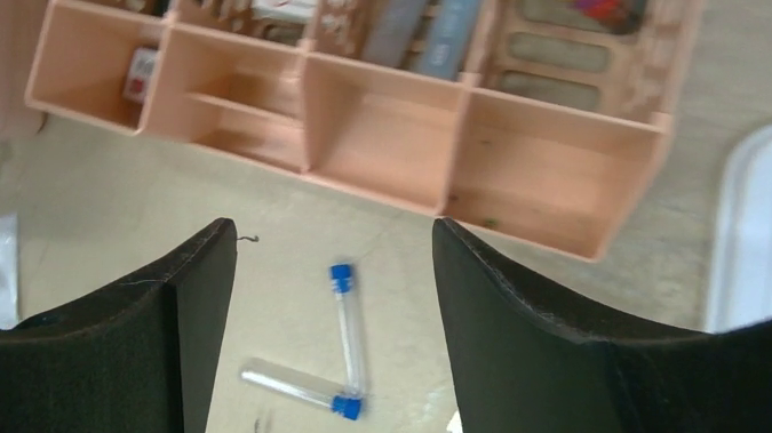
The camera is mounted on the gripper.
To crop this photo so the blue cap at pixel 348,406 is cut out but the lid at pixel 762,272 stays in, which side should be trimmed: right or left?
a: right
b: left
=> b
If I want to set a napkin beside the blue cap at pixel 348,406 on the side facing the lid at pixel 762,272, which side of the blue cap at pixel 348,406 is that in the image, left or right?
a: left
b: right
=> b
